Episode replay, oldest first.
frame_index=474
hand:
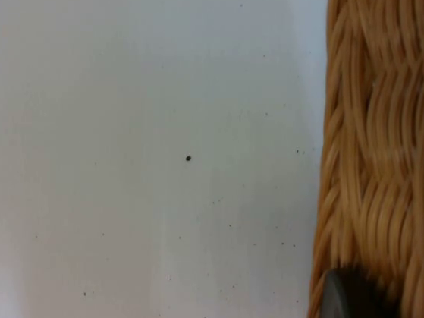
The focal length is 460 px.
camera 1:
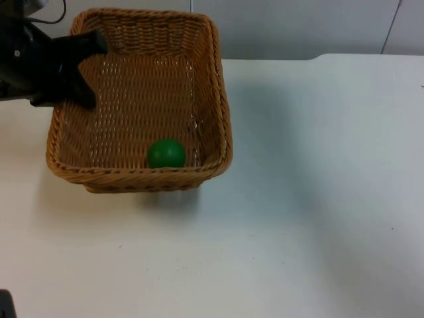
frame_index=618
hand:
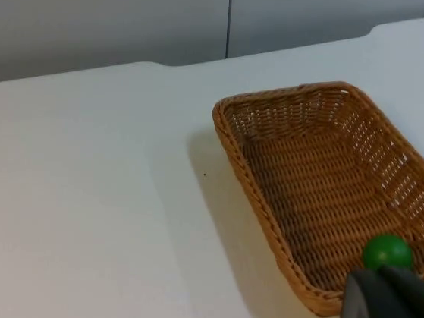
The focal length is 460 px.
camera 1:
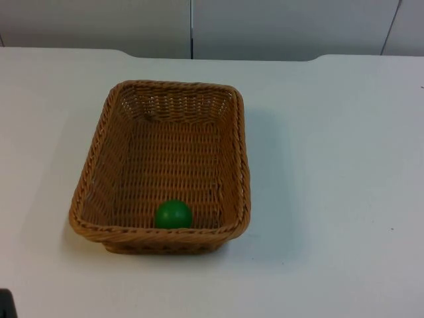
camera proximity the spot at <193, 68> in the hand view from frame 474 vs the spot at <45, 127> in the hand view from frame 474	spot at <45, 127> in the hand view from frame 474
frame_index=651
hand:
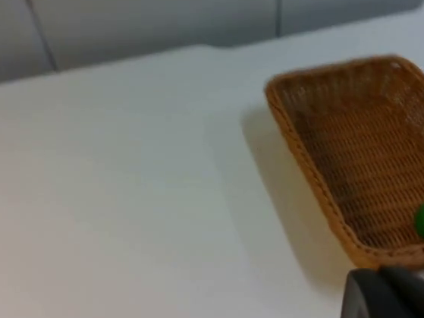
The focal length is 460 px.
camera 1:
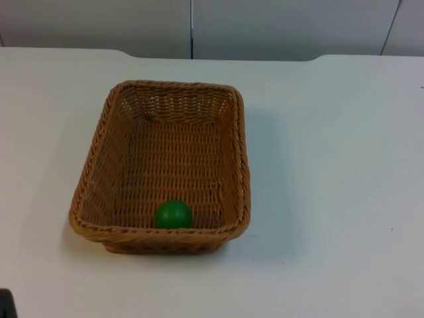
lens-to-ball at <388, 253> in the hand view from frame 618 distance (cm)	44.4
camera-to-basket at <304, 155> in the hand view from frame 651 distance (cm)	51.4
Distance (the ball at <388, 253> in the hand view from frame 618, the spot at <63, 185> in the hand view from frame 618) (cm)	36.3
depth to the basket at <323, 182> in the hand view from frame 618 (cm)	55.6
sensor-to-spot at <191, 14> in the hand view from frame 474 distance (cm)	22.4
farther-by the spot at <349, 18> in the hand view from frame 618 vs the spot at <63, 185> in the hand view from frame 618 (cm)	28.8
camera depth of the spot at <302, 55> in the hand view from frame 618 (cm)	77.4
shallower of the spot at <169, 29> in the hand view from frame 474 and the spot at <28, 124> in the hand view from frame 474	spot at <28, 124> in the hand view from frame 474
